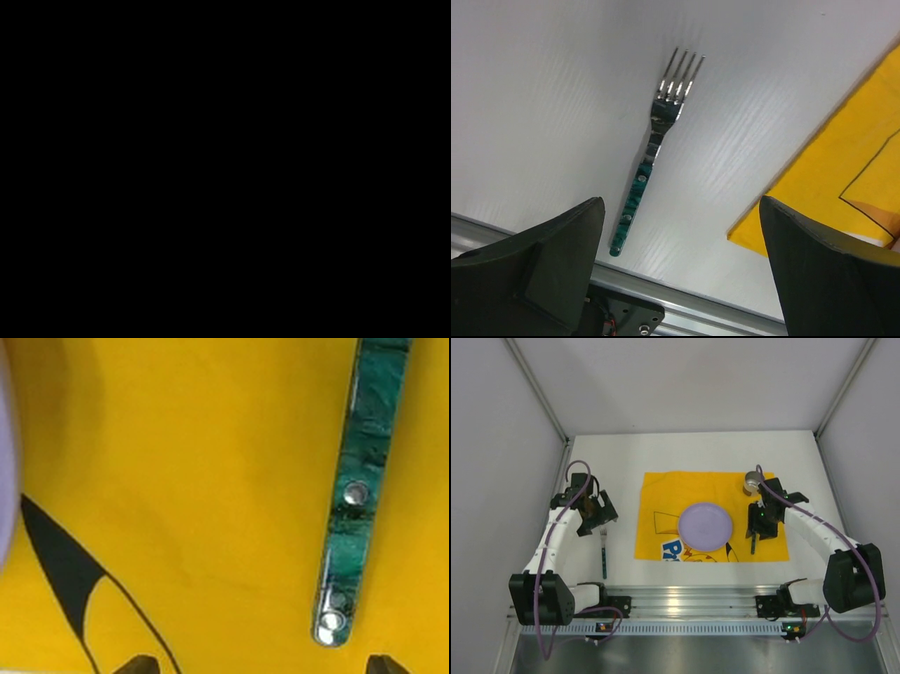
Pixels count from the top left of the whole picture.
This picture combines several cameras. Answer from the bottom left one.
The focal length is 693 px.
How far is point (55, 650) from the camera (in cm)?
24.9
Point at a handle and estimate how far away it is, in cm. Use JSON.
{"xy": [367, 442], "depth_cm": 17.1}
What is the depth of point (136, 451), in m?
0.19
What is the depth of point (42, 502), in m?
0.21
